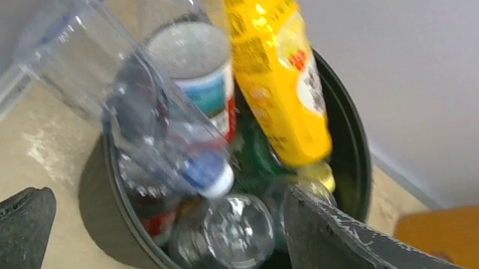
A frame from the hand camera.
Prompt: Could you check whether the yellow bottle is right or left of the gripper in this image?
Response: right

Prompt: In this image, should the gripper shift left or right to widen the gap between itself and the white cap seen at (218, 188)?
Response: left

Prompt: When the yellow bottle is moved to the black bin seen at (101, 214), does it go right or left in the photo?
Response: left

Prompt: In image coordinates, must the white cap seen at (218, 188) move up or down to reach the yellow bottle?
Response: up

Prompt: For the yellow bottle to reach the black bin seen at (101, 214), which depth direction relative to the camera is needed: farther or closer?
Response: farther

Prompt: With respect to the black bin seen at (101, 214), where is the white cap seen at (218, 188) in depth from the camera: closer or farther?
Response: closer

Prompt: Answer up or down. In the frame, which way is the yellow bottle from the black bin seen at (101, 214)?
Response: up

